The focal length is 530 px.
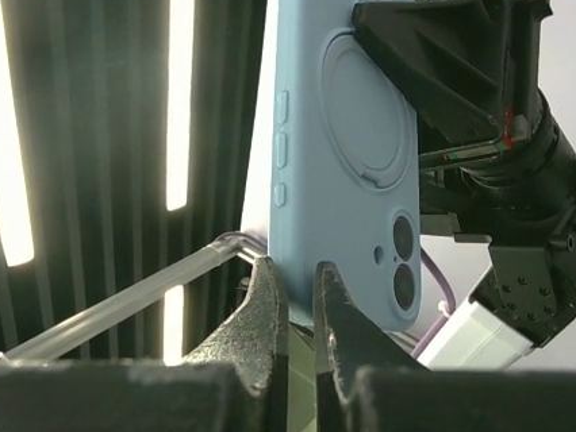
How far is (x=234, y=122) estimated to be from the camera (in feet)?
8.824

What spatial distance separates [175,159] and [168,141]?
0.371 feet

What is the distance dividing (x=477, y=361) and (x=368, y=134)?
0.885ft

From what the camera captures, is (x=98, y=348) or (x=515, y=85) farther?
(x=98, y=348)

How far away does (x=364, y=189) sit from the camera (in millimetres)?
175

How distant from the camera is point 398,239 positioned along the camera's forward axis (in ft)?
0.636

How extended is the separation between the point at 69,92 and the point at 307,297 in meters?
2.034

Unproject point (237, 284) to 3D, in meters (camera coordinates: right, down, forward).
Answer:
(-0.317, 0.430, 3.373)

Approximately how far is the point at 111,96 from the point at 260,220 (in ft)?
4.254

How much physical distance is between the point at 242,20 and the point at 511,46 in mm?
2369

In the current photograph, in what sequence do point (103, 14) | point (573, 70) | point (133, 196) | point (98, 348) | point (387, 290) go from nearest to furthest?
point (387, 290) → point (573, 70) → point (103, 14) → point (133, 196) → point (98, 348)

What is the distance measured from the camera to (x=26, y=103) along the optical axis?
182.5 centimetres

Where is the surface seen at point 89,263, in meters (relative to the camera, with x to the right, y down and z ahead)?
(-0.852, 0.206, 2.321)

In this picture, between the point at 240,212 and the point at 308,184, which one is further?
the point at 240,212

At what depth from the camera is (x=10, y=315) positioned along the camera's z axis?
6.935 feet

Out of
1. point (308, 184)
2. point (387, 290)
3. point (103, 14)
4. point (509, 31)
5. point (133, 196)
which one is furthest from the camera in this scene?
point (133, 196)

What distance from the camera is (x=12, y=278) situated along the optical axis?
205.5cm

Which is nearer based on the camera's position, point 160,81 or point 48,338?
point 48,338

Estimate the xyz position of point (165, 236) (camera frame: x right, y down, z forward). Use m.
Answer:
(-0.598, 0.102, 2.630)

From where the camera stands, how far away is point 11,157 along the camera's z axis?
1860mm

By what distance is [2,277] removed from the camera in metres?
2.017

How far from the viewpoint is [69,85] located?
75.56 inches

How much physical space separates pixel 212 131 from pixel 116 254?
73.4 centimetres
